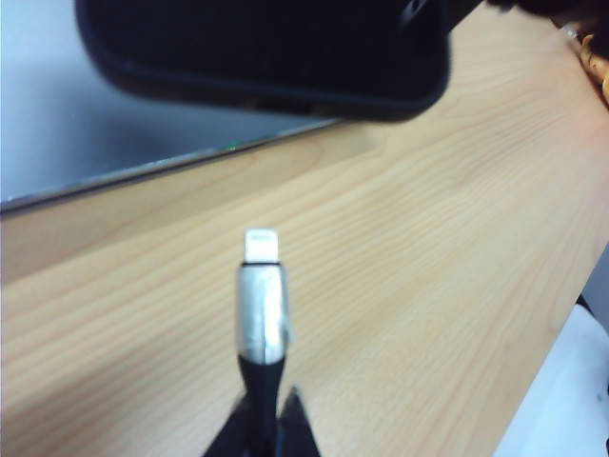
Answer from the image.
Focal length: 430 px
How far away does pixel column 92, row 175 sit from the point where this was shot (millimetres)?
145 millimetres.
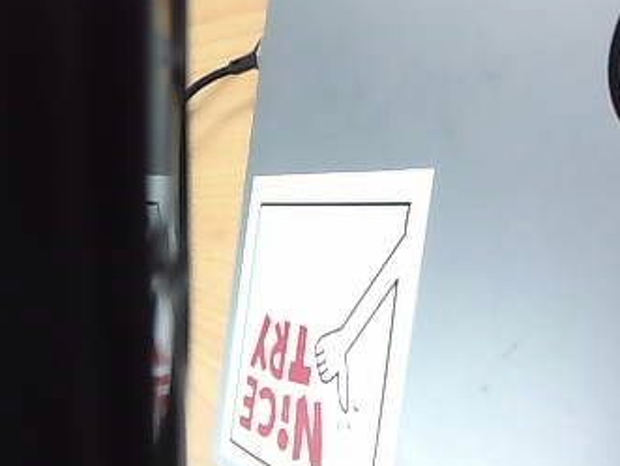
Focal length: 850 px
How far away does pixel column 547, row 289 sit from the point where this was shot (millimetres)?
164 millimetres.
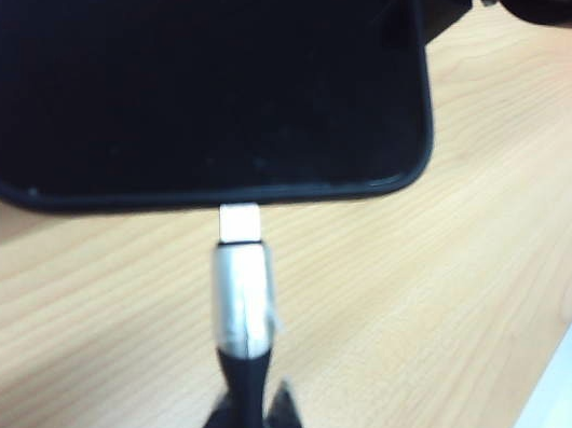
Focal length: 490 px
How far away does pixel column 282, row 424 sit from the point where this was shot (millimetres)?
81 millimetres.
